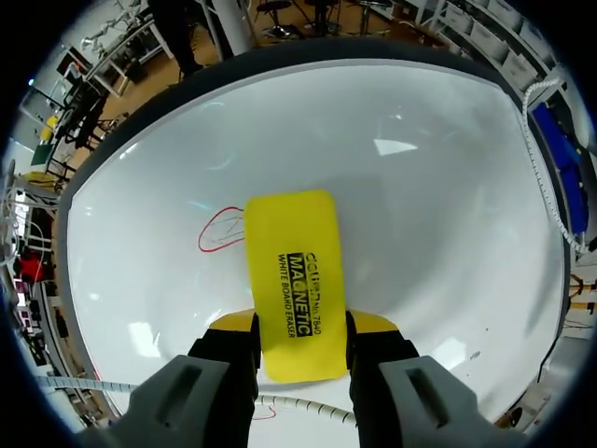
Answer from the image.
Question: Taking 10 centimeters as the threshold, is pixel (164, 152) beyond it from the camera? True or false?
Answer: true

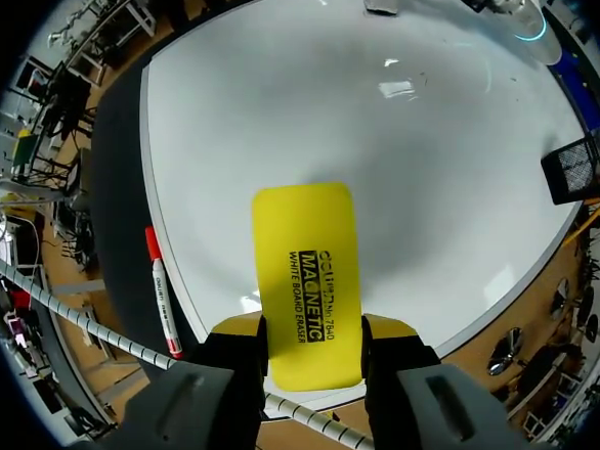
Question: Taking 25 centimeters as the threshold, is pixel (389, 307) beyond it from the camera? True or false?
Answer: false

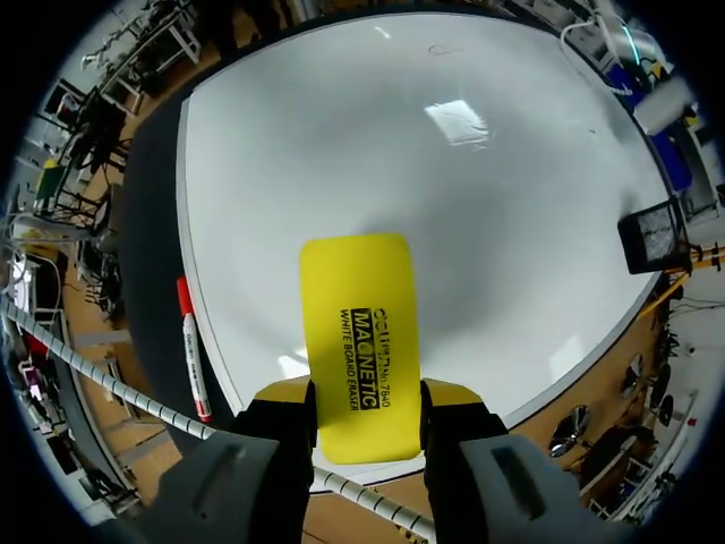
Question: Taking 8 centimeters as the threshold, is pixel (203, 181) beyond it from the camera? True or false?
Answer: true

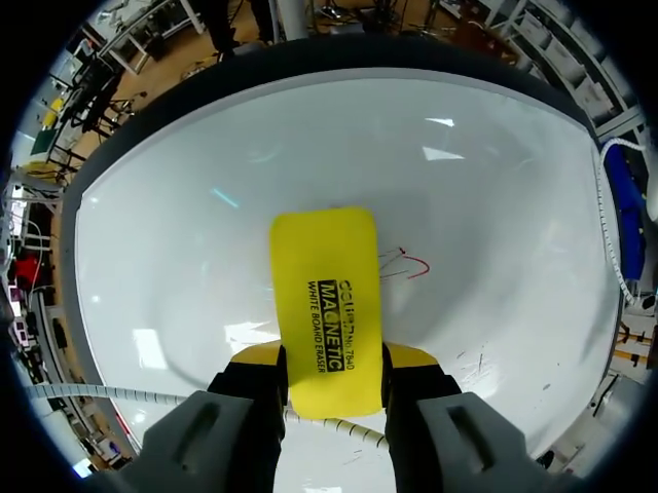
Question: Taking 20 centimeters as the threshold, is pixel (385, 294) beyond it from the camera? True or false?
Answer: false

